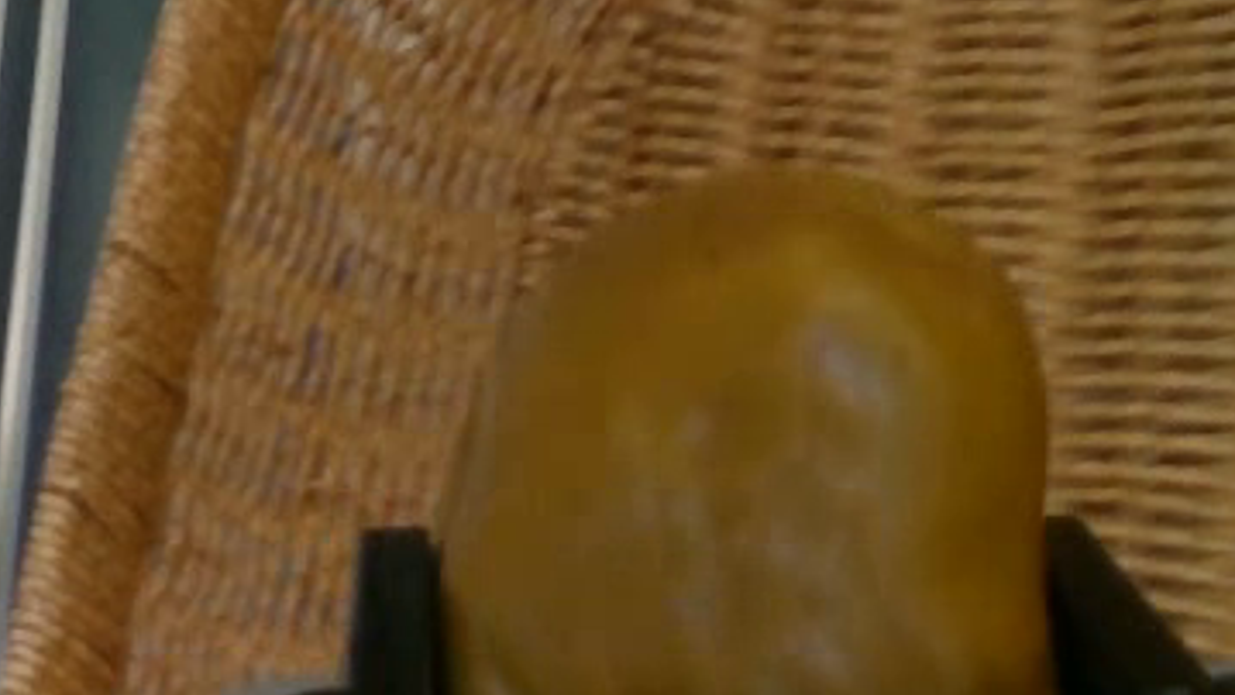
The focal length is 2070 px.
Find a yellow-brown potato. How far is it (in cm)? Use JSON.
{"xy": [748, 627], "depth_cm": 15.4}
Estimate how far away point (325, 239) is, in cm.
38.7
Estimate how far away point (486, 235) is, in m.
0.398
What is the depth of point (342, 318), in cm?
38.6
